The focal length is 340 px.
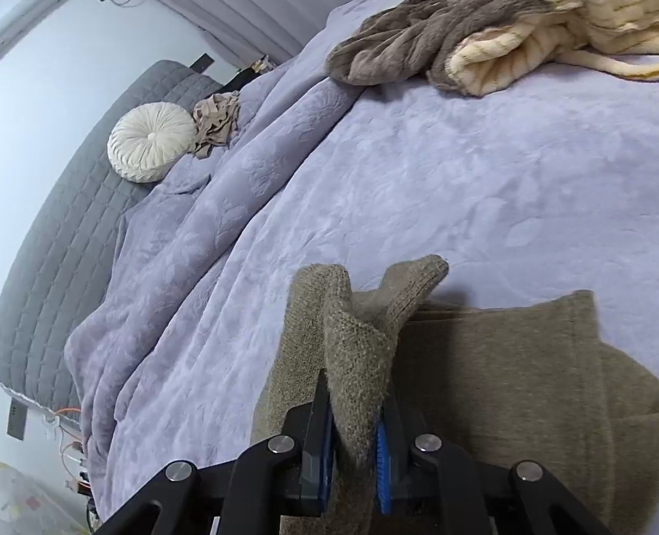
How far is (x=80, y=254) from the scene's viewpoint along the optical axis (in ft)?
3.218

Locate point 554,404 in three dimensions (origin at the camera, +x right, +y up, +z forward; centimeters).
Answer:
(10.7, -6.4, 12.3)

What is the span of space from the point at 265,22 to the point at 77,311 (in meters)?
1.651

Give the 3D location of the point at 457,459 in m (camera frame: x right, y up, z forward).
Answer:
(0.030, -0.045, 0.065)

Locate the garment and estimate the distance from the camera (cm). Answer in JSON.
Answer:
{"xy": [511, 375], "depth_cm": 14.6}

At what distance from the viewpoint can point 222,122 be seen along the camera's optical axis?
101.9 cm

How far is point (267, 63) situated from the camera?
65.82 inches

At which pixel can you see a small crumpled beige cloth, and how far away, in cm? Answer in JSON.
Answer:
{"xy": [219, 123], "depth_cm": 101.4}

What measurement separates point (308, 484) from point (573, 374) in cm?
13.6

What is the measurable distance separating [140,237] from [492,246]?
1071 mm

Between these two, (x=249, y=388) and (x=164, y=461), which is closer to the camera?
(x=249, y=388)

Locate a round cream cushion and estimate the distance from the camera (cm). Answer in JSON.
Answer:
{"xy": [151, 150], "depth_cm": 107.3}

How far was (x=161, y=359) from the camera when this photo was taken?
0.502 metres

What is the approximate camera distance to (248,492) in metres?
0.058

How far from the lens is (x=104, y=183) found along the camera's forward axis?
1067mm

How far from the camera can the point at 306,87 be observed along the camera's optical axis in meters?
0.507

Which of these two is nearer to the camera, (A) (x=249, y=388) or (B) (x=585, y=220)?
(B) (x=585, y=220)

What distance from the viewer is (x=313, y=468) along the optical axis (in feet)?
0.229

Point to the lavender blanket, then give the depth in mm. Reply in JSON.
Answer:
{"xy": [468, 185], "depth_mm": 240}

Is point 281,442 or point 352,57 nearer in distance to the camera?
point 281,442

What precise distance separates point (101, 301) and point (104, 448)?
592 mm

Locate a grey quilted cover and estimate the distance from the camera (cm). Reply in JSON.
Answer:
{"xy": [72, 250], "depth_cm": 96.4}
